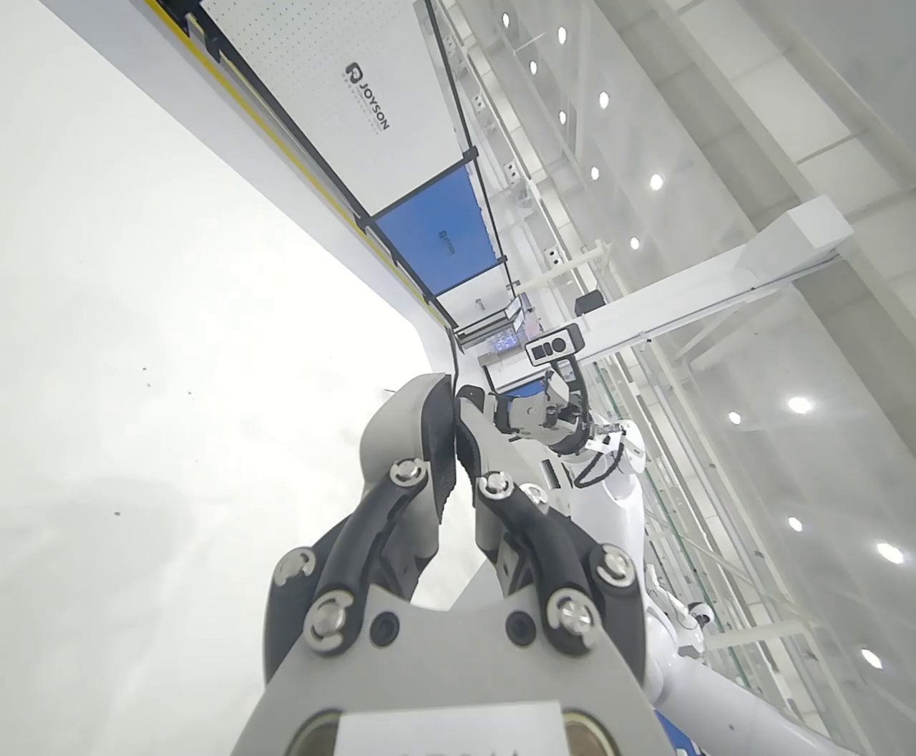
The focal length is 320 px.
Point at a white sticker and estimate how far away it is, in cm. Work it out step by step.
Position in the image: (504, 728)
Edge pixels: (338, 728), (563, 728)
Span in pixels = 563 - 338 = 225 px
True span ~ 3.6 cm
Distance from the camera = focal length * true span / span in pixels = 320 * 3.6 / 225 = 5.1 cm
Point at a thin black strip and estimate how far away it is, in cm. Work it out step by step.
Position in the image: (469, 156)
Edge pixels: (375, 220), (477, 149)
Span in pixels = sqrt((477 - 375)**2 + (220 - 149)**2) = 124 px
True span ~ 88.3 cm
Distance from the camera = focal length * true span / span in pixels = 320 * 88.3 / 124 = 227.9 cm
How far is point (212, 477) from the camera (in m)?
0.224
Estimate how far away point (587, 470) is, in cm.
40.3
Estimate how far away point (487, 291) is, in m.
3.518
